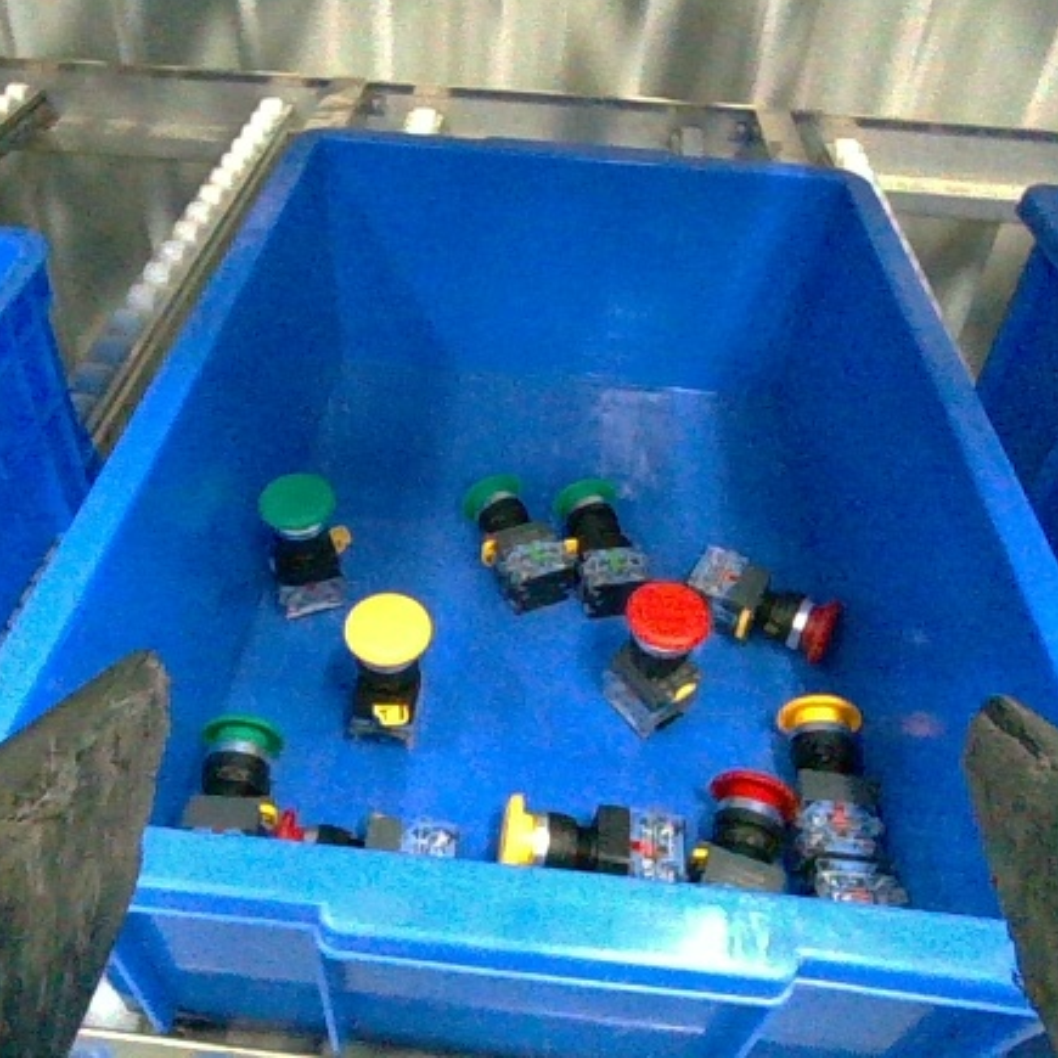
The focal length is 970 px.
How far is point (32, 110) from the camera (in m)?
1.01
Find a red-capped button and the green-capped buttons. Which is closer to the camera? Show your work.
Red-capped button: pixel (667, 616), depth ≈ 45.5 cm
Green-capped buttons: pixel (297, 507), depth ≈ 51.1 cm
Depths: 45.5 < 51.1
Answer: red-capped button
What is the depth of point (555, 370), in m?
0.72
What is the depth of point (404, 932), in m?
0.25
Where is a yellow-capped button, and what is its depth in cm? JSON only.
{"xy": [390, 628], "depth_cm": 45.3}
